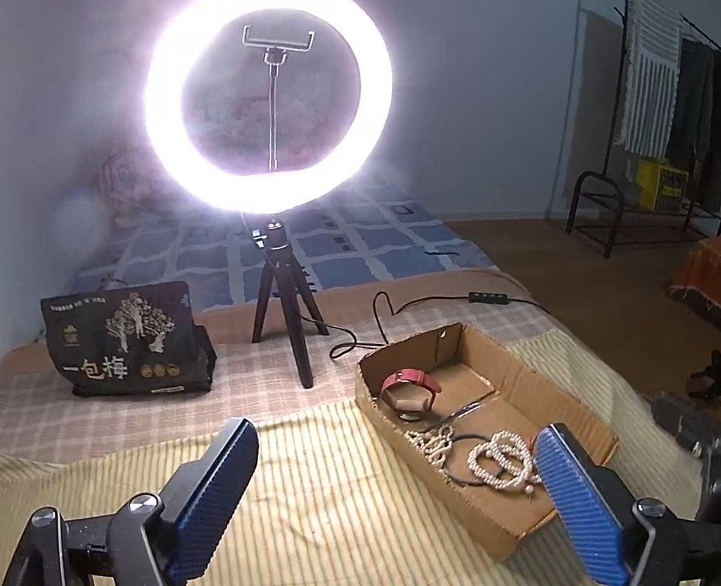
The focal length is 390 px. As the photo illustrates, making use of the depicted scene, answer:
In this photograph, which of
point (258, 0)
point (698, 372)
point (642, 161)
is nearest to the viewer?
point (258, 0)

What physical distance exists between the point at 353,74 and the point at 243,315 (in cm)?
40.7

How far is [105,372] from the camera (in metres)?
0.425

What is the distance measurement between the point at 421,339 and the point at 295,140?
0.904ft

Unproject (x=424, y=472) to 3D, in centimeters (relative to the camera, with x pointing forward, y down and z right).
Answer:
(33.5, 16.7, 5.8)

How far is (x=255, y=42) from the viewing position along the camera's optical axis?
1.042 ft

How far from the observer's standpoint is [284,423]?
0.417 m

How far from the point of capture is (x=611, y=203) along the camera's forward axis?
1.655 m

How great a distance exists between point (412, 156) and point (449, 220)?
0.413 metres

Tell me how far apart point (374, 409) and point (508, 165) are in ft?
6.188

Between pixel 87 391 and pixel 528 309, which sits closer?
pixel 87 391

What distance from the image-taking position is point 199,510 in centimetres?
7.7

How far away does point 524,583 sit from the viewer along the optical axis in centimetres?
24.8

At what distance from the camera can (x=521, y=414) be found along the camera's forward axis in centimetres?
42.4

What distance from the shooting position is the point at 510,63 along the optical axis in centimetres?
160.1

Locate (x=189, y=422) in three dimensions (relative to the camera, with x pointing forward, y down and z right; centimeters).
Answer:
(42.0, 15.1, -20.8)

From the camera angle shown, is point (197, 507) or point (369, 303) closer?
point (197, 507)

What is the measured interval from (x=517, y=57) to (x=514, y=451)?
1.933 meters

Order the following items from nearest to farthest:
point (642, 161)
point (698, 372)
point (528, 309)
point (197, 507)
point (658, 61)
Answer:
point (197, 507), point (528, 309), point (698, 372), point (658, 61), point (642, 161)

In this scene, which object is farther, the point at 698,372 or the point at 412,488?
the point at 698,372

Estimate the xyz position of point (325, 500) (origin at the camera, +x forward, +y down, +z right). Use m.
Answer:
(0.339, 0.199, -0.037)

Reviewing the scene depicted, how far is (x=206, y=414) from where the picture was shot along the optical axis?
1.423 ft

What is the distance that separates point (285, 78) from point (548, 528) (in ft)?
1.714
